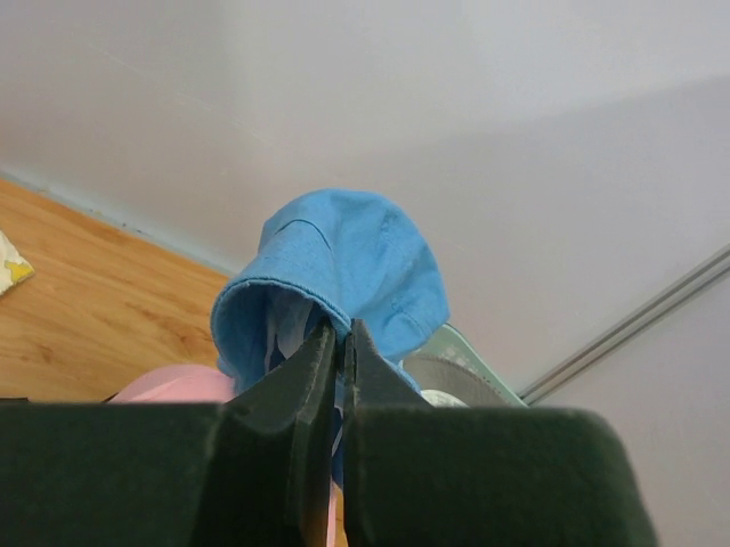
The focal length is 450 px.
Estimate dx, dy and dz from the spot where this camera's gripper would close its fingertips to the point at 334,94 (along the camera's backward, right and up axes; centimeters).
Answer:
(-43.9, -2.9, 25.4)

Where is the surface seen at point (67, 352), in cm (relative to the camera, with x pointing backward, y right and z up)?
(-51.5, -34.5, -9.6)

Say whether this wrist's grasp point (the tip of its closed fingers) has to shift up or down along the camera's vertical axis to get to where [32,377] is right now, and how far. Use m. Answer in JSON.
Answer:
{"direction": "down", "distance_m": 0.097}

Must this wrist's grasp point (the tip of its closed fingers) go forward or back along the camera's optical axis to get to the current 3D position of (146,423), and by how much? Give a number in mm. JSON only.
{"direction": "back", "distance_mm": 117}

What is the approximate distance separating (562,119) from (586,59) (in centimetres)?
7.7

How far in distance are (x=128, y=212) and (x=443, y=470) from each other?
77.1 centimetres

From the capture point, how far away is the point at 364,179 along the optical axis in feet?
2.189

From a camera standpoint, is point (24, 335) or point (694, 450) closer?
point (24, 335)

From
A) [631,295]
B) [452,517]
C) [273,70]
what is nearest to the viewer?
[452,517]

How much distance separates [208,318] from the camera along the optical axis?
0.661 meters

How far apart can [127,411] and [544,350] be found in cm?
97.8

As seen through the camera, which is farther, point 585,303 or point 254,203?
point 585,303

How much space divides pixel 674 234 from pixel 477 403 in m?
0.440

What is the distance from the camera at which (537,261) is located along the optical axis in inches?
30.24

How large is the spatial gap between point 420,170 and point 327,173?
0.137 meters

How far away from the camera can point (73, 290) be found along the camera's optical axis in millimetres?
572

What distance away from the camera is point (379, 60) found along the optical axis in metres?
0.563

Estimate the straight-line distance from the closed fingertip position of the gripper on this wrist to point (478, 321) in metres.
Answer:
0.751

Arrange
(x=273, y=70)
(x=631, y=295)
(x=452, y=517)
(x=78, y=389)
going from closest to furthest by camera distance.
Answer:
1. (x=452, y=517)
2. (x=78, y=389)
3. (x=273, y=70)
4. (x=631, y=295)

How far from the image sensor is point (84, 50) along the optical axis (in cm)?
55.0

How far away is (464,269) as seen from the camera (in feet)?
2.551

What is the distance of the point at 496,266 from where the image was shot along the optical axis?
2.536ft

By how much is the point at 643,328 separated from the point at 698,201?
0.259m

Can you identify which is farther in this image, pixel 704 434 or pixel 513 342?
pixel 513 342

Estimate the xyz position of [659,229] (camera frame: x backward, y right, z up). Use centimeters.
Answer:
(-72.8, 49.4, 6.8)

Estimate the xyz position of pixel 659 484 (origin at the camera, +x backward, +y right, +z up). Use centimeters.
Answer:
(-69.7, 47.4, -34.1)

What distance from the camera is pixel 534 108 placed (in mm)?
604
